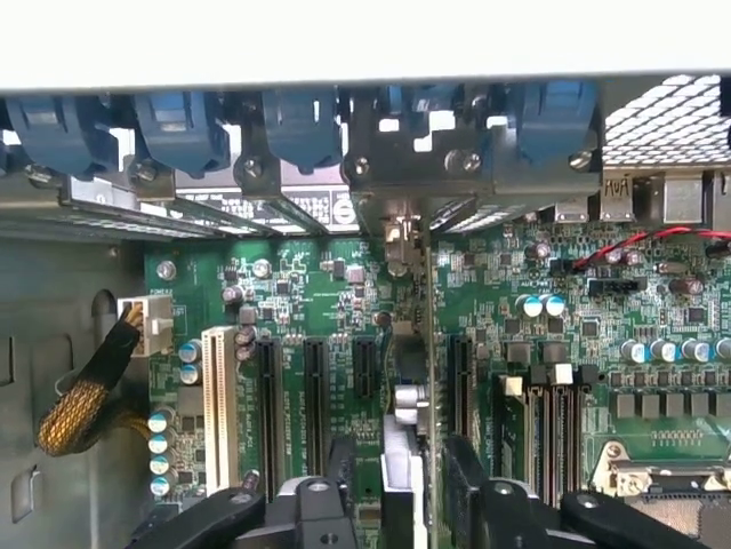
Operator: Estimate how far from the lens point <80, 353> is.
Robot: 16.6 centimeters
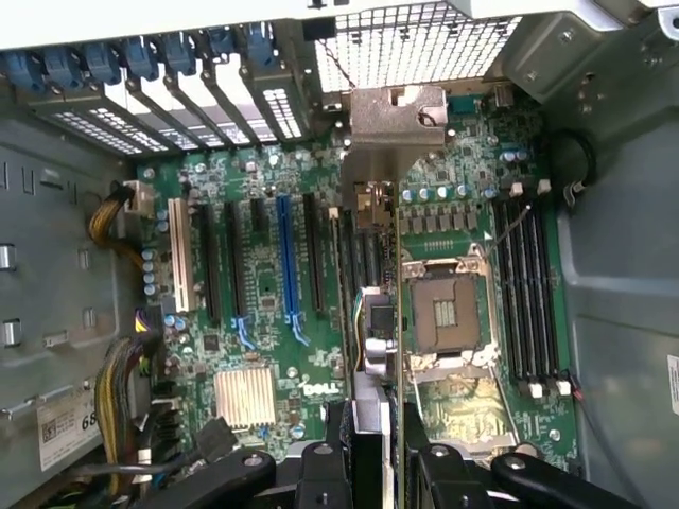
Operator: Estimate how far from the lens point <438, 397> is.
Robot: 31.8 centimeters
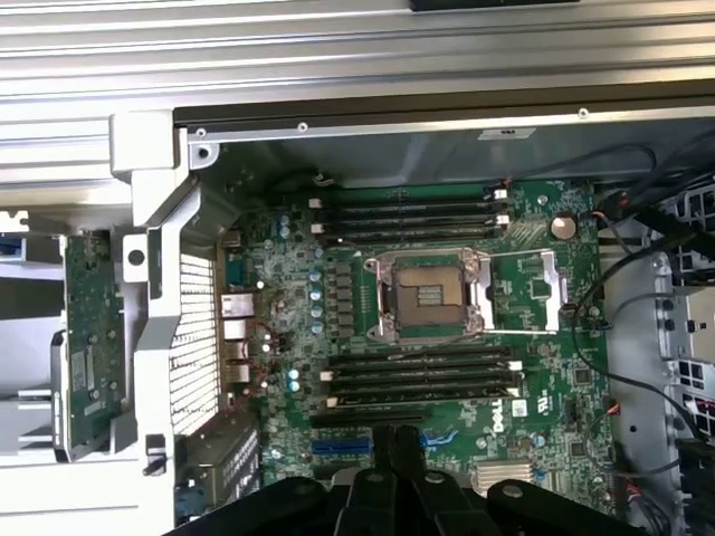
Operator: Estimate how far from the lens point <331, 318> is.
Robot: 35.9 centimeters
